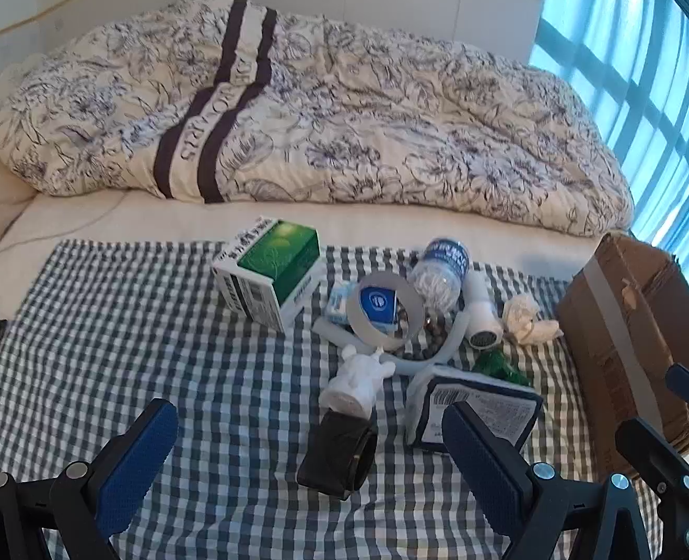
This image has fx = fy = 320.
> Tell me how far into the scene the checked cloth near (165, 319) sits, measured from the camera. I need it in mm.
The camera is separated from the checked cloth near (165, 319) by 321 mm.
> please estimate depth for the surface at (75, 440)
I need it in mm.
In this image, the depth of the surface at (75, 440) is roughly 207 mm.
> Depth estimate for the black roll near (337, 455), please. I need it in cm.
Measured from the camera, the black roll near (337, 455) is 22.1 cm away.
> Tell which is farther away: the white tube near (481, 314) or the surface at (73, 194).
Of the white tube near (481, 314) and the surface at (73, 194), the one farther from the camera is the surface at (73, 194).
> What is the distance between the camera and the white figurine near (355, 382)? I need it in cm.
From the viewpoint of this photo, the white figurine near (355, 382) is 25.7 cm away.
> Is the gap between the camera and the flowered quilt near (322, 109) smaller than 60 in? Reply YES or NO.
YES
